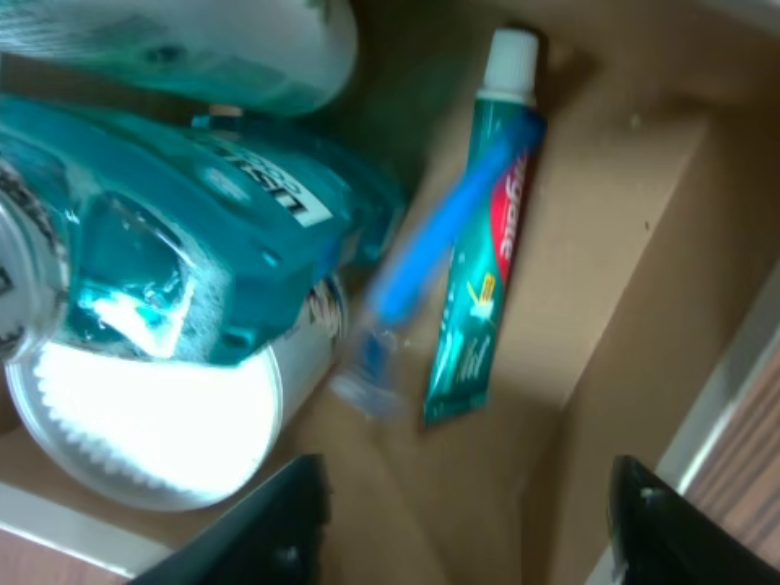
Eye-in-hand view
Q: Keeping the box seen at 702,283 where it is, which way must the toothpaste seen at 486,244 be moved to reach it, right or left?
A: right
Q: Does a forward move of 50 mm leave the gripper's fingertips short of the toothpaste seen at 486,244?
A: yes
